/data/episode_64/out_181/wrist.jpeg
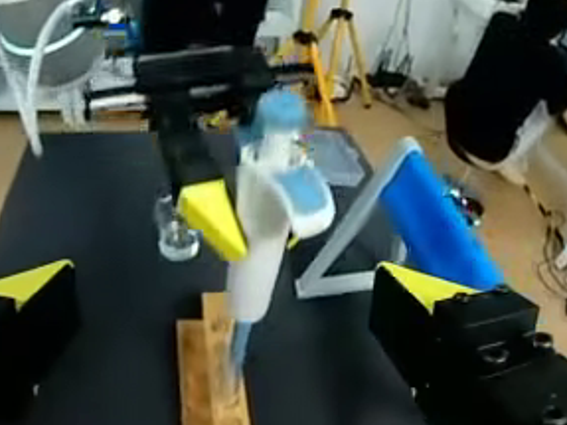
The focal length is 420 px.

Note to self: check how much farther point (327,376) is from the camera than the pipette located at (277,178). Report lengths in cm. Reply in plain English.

Depth difference is 36.1 cm.

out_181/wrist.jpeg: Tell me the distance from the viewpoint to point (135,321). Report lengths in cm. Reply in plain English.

I'd say 52.7 cm.

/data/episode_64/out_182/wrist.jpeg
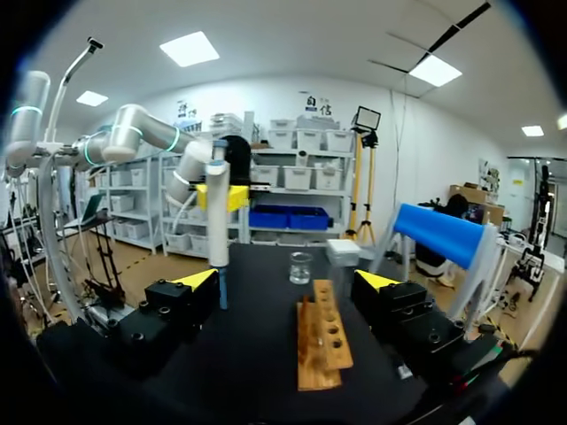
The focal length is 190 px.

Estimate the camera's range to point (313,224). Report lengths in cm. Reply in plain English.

It's about 193.8 cm away.

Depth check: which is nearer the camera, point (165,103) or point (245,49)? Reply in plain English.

Point (245,49) is closer.

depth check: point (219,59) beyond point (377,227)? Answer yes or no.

No.

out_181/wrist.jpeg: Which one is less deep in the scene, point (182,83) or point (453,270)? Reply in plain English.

Looks like point (182,83).

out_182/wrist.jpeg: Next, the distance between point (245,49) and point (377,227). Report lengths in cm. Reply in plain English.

It comes to 299.8 cm.

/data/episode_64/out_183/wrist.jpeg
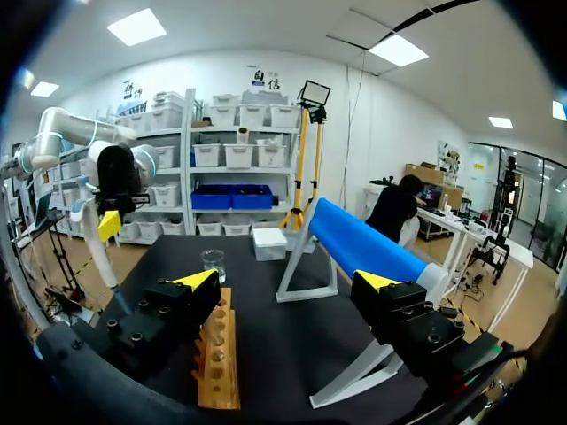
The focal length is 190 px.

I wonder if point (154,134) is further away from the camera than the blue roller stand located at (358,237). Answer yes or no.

Yes.

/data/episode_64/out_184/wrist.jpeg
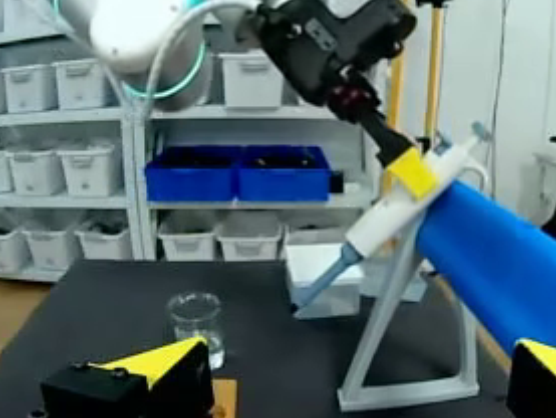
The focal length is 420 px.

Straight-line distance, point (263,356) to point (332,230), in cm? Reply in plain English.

My estimate is 183.4 cm.

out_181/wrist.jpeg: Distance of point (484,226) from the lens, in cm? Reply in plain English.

189.5 cm or so.

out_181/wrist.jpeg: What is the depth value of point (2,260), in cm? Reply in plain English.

It's about 53.7 cm away.

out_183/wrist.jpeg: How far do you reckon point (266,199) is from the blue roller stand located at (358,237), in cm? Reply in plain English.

Looks like 168.2 cm.

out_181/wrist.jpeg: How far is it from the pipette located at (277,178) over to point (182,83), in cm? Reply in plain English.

About 9.1 cm.

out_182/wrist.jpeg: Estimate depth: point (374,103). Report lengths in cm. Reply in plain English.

Looks like 225.3 cm.

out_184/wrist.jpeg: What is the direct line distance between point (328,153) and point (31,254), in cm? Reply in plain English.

approx 185.6 cm

